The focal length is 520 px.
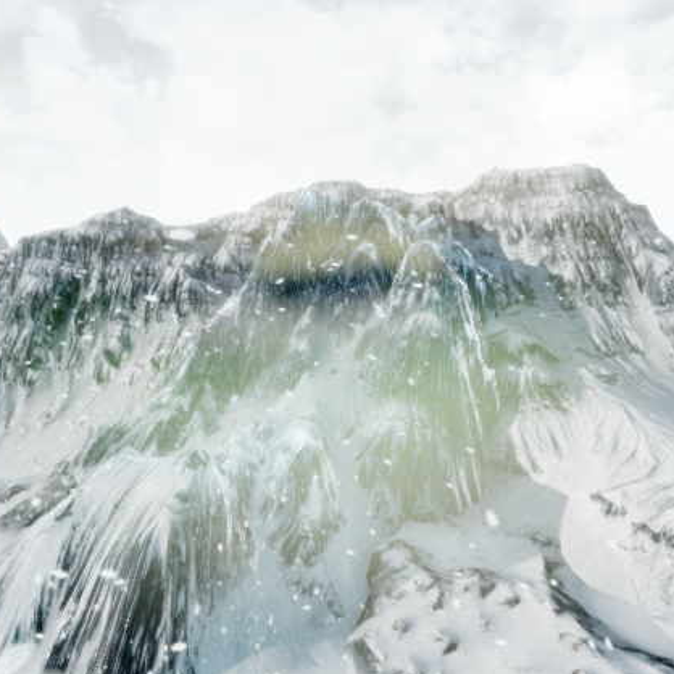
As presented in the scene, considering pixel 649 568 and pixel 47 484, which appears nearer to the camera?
pixel 649 568

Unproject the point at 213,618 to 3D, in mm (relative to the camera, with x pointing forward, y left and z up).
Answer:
(5191, 1157, -2613)

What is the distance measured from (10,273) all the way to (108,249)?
7.93ft

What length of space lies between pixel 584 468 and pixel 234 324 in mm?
6327

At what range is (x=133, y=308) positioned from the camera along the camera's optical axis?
12.9m

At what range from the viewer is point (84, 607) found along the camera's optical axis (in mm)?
5288

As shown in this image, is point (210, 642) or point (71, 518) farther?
point (71, 518)

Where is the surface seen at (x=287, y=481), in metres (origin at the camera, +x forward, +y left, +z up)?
(6.61, 0.60, -1.74)

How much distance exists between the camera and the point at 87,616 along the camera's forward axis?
17.1 ft

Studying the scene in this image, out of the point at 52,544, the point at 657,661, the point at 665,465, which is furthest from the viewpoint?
the point at 665,465

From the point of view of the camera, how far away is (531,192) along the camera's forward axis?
12.8 meters

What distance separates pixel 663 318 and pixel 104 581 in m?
10.5

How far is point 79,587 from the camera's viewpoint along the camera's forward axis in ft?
17.8

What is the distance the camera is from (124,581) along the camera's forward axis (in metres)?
5.15

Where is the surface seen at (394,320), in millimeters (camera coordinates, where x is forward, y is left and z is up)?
(9590, -1071, 357)

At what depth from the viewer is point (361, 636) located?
5212mm

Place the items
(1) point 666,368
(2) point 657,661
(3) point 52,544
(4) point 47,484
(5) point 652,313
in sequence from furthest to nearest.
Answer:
(5) point 652,313, (1) point 666,368, (4) point 47,484, (3) point 52,544, (2) point 657,661

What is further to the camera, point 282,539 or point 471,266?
point 471,266

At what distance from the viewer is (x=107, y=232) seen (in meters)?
13.8

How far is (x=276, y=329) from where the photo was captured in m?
10.1

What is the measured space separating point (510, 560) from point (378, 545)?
1.51 m

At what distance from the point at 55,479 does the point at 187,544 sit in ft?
15.3

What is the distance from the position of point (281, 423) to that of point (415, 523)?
2355mm
